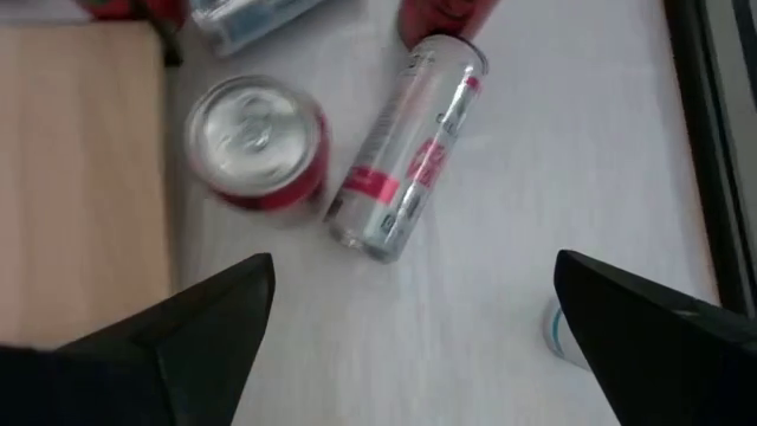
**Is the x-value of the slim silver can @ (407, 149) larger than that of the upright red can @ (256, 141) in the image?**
yes

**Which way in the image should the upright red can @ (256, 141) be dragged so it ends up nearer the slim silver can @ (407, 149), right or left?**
right

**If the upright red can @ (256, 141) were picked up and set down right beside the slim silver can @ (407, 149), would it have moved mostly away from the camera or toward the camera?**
away from the camera

